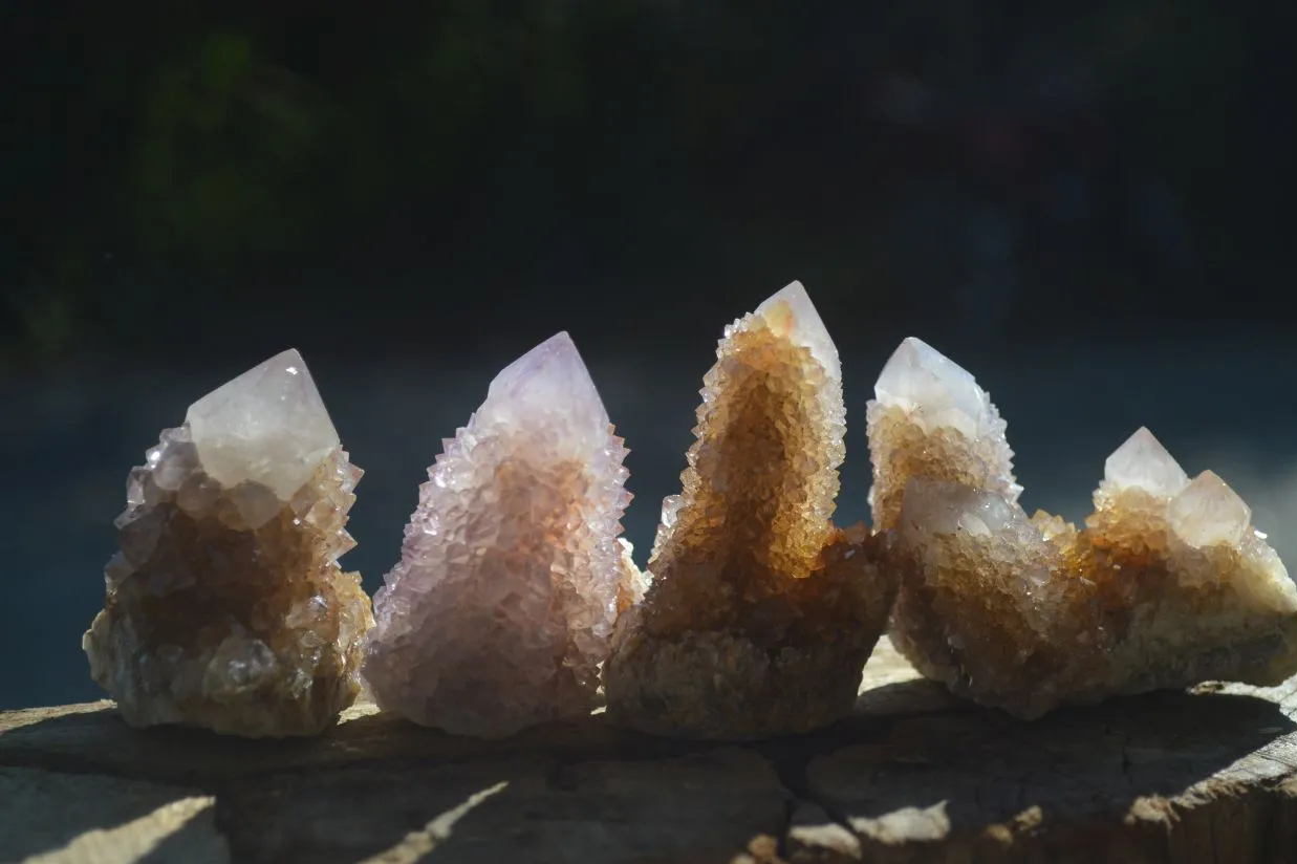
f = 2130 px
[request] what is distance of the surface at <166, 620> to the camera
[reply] It's 0.255 metres away.
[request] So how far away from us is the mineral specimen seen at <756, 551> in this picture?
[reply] Around 0.264 metres.
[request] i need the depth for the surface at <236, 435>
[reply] Approximately 0.252 metres.
